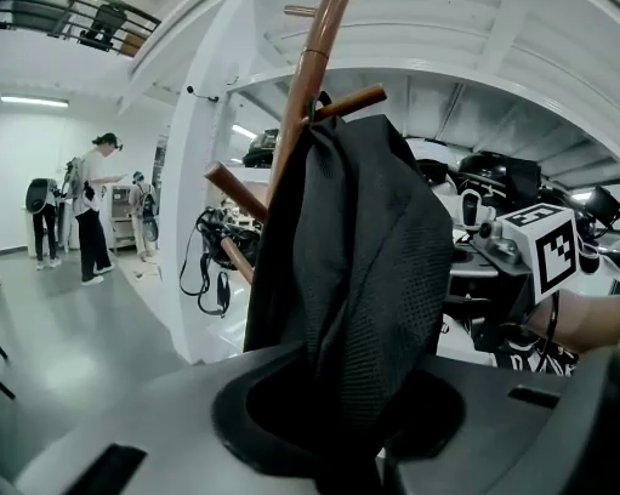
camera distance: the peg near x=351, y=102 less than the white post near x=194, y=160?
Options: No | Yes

Yes

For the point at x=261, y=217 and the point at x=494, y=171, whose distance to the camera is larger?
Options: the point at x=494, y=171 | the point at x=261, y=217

the point at x=494, y=171

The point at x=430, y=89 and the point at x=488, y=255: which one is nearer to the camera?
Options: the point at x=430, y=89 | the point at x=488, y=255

the point at x=488, y=255

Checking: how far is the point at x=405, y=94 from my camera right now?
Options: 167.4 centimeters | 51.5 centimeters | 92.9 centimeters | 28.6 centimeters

51.5 centimeters

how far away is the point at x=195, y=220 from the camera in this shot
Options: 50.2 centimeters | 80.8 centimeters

80.8 centimeters

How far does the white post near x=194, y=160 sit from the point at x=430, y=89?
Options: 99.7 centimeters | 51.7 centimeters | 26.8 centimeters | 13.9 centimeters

99.7 centimeters

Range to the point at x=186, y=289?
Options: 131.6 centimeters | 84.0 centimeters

84.0 centimeters

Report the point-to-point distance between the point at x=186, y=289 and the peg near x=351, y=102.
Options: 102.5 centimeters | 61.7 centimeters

102.5 centimeters

